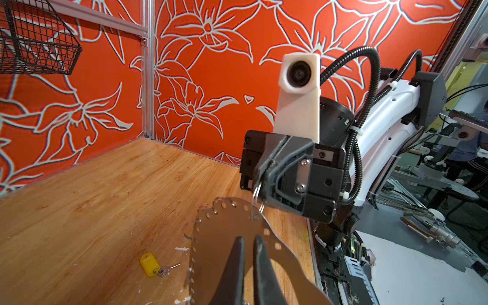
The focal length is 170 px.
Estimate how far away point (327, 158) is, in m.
0.167
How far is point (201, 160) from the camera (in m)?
0.695
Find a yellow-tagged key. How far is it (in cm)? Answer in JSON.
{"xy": [150, 264], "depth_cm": 32.5}
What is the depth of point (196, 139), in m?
0.801
